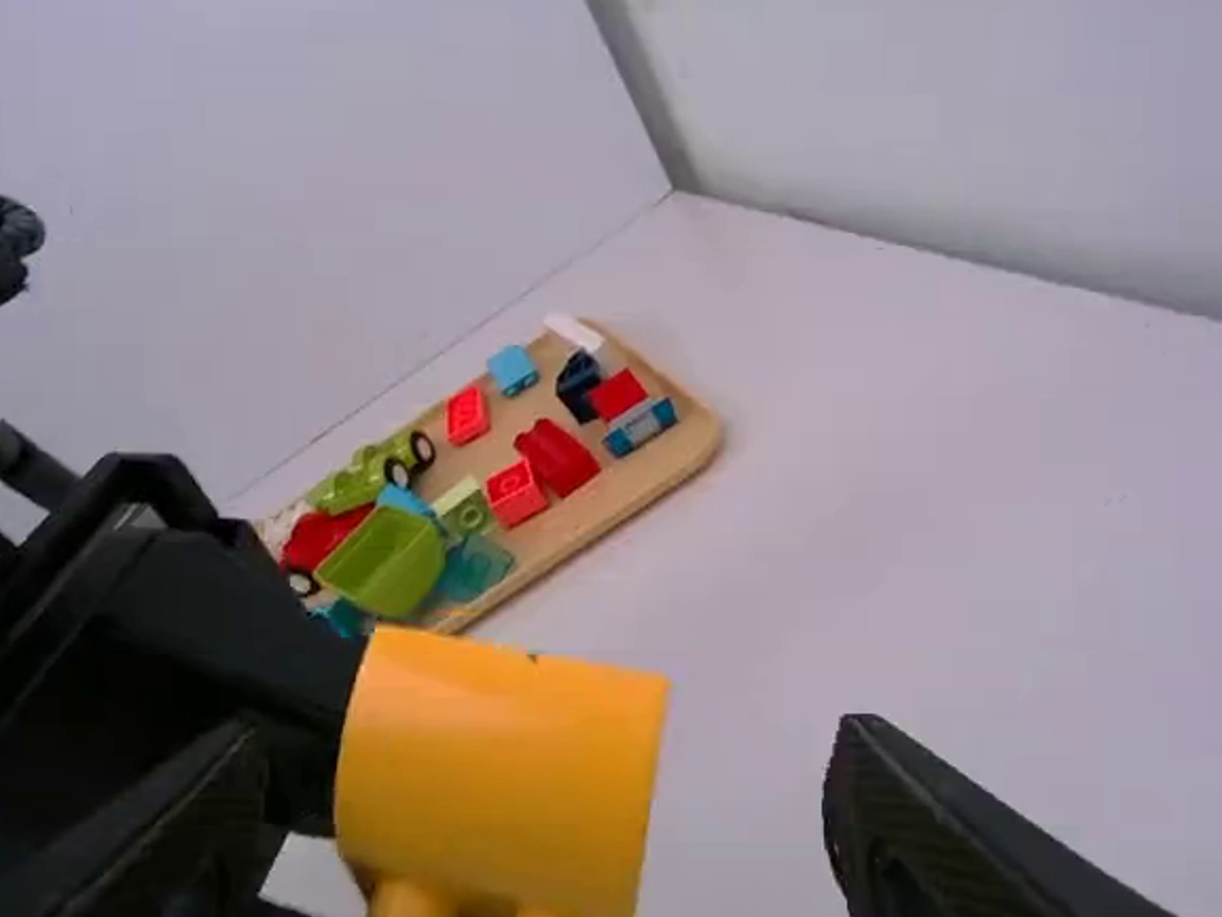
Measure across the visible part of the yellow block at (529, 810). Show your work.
Actual size: about 3.1 cm
Edge pixels: (337, 781), (645, 828)
Size in the image = sqrt((645 - 337)^2 + (828 - 781)^2) = 312 px
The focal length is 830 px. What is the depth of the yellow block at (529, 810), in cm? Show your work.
Depth = focal length * actual size / size in the image = 830 * 3.1 / 312 = 8.2 cm
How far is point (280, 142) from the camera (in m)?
0.700
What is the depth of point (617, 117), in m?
0.790
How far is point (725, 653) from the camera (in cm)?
37.1
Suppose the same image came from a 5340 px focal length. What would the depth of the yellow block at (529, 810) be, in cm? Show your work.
Depth = focal length * actual size / size in the image = 5340 * 3.1 / 312 = 53.1 cm
